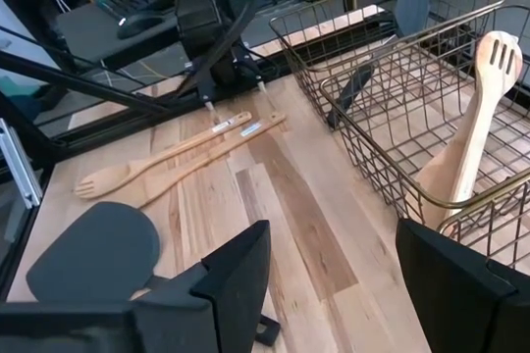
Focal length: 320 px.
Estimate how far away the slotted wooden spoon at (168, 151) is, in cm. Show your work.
Actual size ≈ 30.6 cm
Edges: (76, 193), (251, 115)
Size in pixels = √((251 - 76)² + (193 - 115)²) = 192 px
Distance from the camera = focal length × actual size / size in pixels = 320 × 30.6 / 192 = 51.0 cm
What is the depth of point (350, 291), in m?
0.310
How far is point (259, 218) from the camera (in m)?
0.399
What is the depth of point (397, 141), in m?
0.441
